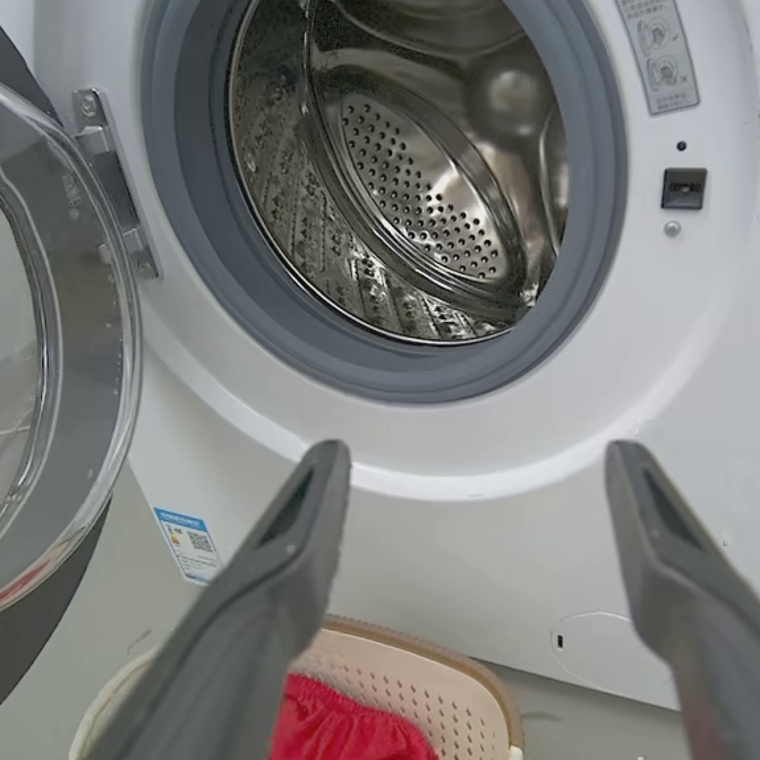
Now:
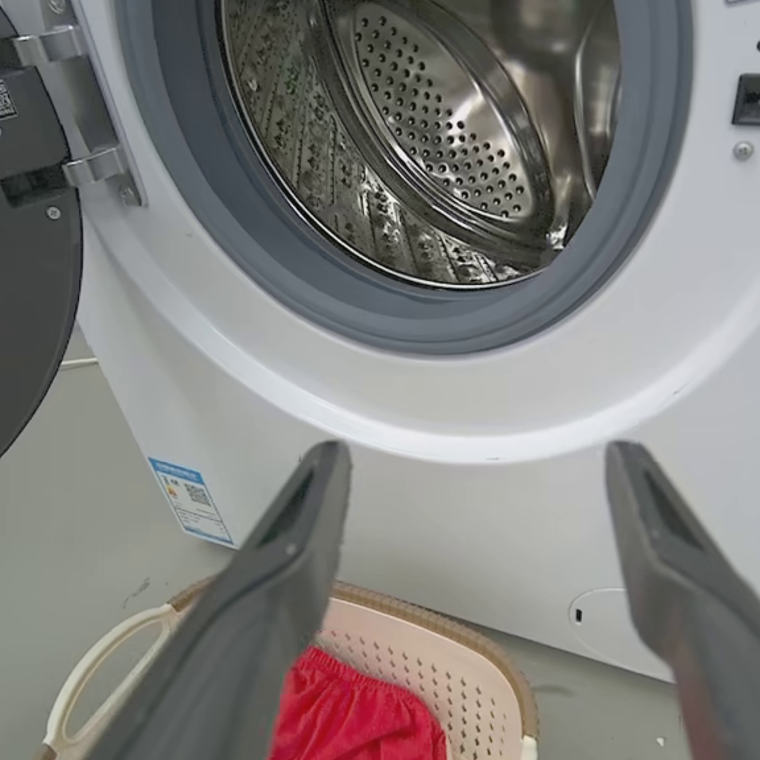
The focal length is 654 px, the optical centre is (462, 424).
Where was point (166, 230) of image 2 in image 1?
[178, 298]
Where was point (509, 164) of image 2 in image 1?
[484, 231]
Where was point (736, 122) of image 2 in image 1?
[665, 205]
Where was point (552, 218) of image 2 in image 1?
[524, 278]
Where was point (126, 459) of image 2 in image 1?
[125, 513]
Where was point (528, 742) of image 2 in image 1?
[515, 752]
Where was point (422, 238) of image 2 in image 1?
[406, 298]
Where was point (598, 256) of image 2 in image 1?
[560, 314]
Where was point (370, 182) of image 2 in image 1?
[357, 250]
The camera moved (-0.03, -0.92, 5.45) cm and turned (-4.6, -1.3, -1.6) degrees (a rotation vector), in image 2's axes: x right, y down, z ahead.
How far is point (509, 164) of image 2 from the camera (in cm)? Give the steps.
Match in image 1: (484, 231)
Lens distortion: small
Without the rotation = (484, 231) rotated by (4.6, 1.3, 1.6) degrees = (506, 173)
Shift in y = 173 − 164 = 9 px, too small to triangulate
Depth by eye ≈ 74.6 cm
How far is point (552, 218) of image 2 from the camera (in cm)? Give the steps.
Match in image 1: (524, 278)
Lens distortion: small
Without the rotation = (524, 278) rotated by (4.6, 1.3, 1.6) degrees = (545, 223)
Shift in x = 545 − 552 = -7 px, too small to triangulate
Depth by eye ≈ 77.7 cm
